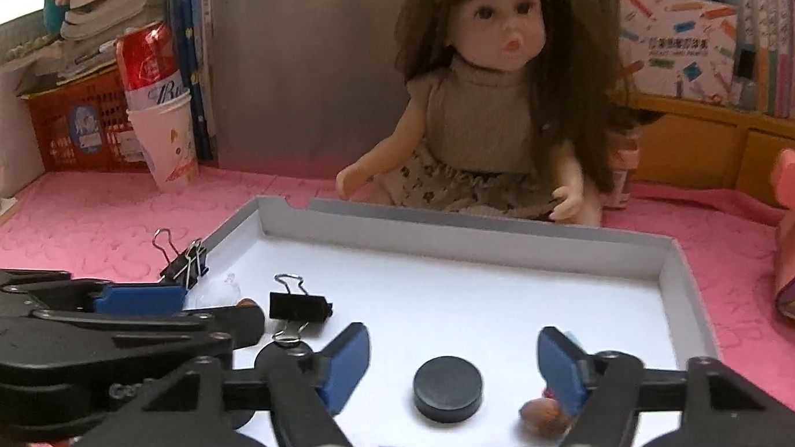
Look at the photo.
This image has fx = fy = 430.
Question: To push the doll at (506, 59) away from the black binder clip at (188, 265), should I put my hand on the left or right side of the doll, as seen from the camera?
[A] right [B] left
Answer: [B]

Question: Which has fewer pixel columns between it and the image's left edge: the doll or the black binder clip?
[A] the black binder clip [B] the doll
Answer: [A]

